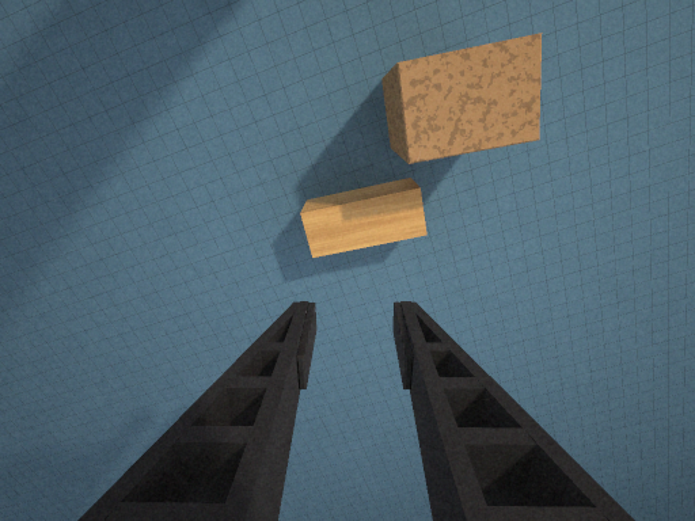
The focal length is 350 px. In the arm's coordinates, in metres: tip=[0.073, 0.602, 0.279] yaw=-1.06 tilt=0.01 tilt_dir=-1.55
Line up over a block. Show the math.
Block: pixel (364, 217)
Going straight down, the gripper lands at: (352, 179)
Offset right in the picture: about 0.009 m
Offset up in the picture: about -0.021 m
Picture right, in the arm's axes = (cos(yaw), sin(yaw)) = (cos(-1.06), sin(-1.06)) = (0.489, -0.872)
Picture up, in the arm's axes = (-sin(yaw), cos(yaw)) = (0.872, 0.489)
Move = offset right * picture right + offset up * picture up = 0.009 * (0.489, -0.872) + (-0.021) * (0.872, 0.489) = (-0.014, -0.018) m
New position = tip + move = (0.073, 0.602) + (-0.014, -0.018) = (0.059, 0.584) m
Distance to move = sqrt((-0.014)^2 + (-0.018)^2) = 0.023 m
Lined up to begin with (within 0.02 m)? 0.023 >= 0.02, so no
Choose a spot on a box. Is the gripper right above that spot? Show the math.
Box: pixel (464, 99)
Going straight down, the gripper lands at: (352, 179)
Offset right in the picture: about 0.059 m
Offset up in the picture: about 0.058 m
Picture right, in the arm's axes = (cos(yaw), sin(yaw)) = (cos(-1.06), sin(-1.06)) = (0.489, -0.872)
Picture up, in the arm's axes = (-sin(yaw), cos(yaw)) = (0.872, 0.489)
Move = offset right * picture right + offset up * picture up = 0.059 * (0.489, -0.872) + 0.058 * (0.872, 0.489) = (0.079, -0.023) m
New position = tip + move = (0.073, 0.602) + (0.079, -0.023) = (0.152, 0.579) m
Distance to move = sqrt(0.079^2 + (-0.023)^2) = 0.082 m
Lined up (within 0.02 m)? 0.082 >= 0.02, so no
